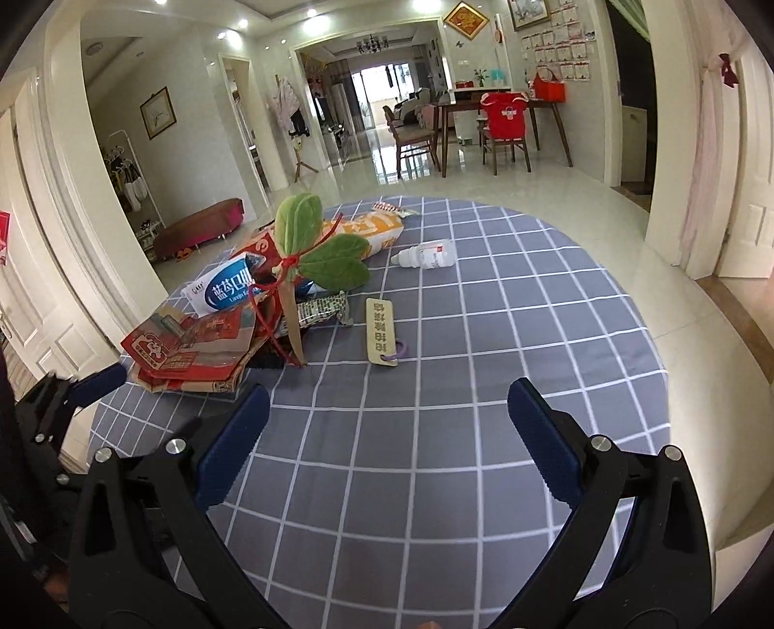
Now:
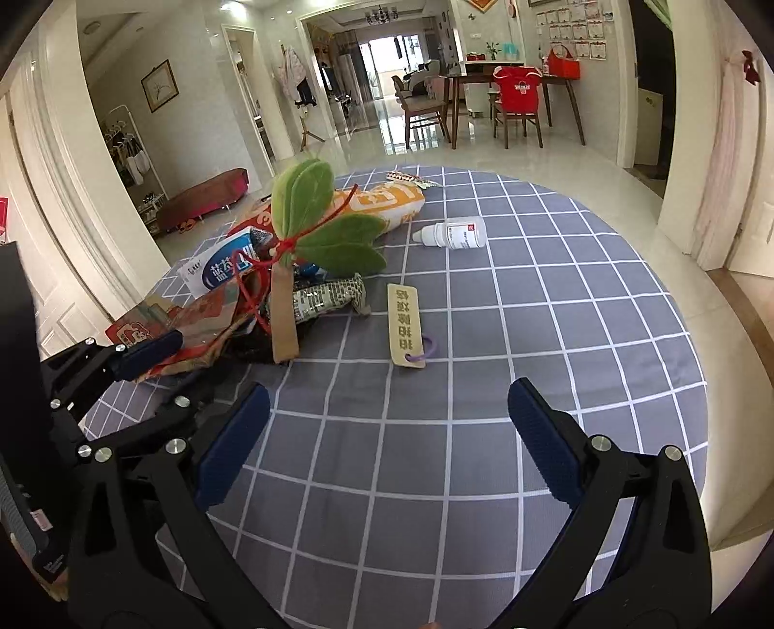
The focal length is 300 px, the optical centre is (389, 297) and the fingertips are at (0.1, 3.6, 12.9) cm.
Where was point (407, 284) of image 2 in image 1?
[384, 299]
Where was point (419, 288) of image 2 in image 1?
[394, 302]
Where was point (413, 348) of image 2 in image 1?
[387, 350]
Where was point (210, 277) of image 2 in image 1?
[211, 297]
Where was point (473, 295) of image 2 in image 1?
[441, 306]
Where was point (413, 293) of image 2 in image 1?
[389, 306]
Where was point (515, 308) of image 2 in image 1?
[477, 316]
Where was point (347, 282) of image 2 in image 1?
[332, 298]
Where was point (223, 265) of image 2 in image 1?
[223, 286]
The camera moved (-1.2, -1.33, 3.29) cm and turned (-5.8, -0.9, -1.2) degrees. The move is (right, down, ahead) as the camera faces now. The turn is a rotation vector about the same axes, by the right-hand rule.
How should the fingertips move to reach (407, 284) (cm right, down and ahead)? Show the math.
Same point in image 1: (384, 299)
Lens distortion: small
With the camera's turn undone = (384, 299) rotated by (5.8, 0.9, 1.2) degrees = (389, 268)
Disparity in x = 389 - 407 = -18 px
Pixels from centre = 389 - 389 = 0 px
Depth = (focal length * move right - pixels from centre * move ahead) / disparity = (300 * (-1.2) - 0 * 3.29) / (-18) = (-360 - 0) / (-18) = -360 / (-18) = 20.0 cm
Right of the camera = (x - centre x) * depth / focal length = (407 - 389) * 20.0 / 300 = 1.2 cm
Down from the camera = (y - centre y) * depth / focal length = (284 - 297) * 20.0 / 300 = -0.9 cm
From the fingertips = (right, down, depth) - fingertips = (1.2, -0.9, 20.0) - (0.1, 3.6, 12.9) = (1.1, -4.5, 7.1) cm
Would the fingertips close on that exact spot? no
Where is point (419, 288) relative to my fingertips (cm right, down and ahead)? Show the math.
Same point in image 1: (394, 302)
Lens distortion: small
With the camera's turn undone = (394, 302) rotated by (5.8, 0.9, 1.2) degrees = (399, 272)
Disparity in x = 399 - 419 = -20 px
Pixels from centre = 399 - 389 = 10 px
Depth = (focal length * move right - pixels from centre * move ahead) / disparity = (300 * (-1.2) - 10 * 3.29) / (-20) = (-360 - 32.9) / (-20) = -392.9 / (-20) = 19.6 cm
Right of the camera = (x - centre x) * depth / focal length = (419 - 389) * 19.6 / 300 = 2.0 cm
Down from the camera = (y - centre y) * depth / focal length = (288 - 297) * 19.6 / 300 = -0.6 cm
From the fingertips = (right, down, depth) - fingertips = (2.0, -0.6, 19.6) - (0.1, 3.6, 12.9) = (1.9, -4.2, 6.7) cm
Would the fingertips close on that exact spot? no
